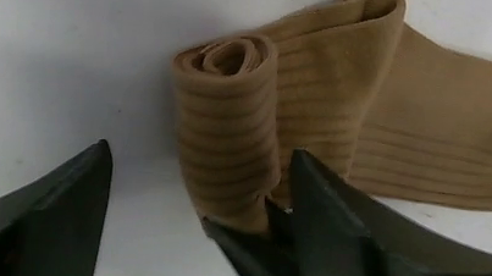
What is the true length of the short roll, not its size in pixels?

Approximately 2.5 inches.

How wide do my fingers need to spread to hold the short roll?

Approximately 1.3 inches.

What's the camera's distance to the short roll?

Approximately 5.8 inches.

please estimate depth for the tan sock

Approximately 9.2 inches.

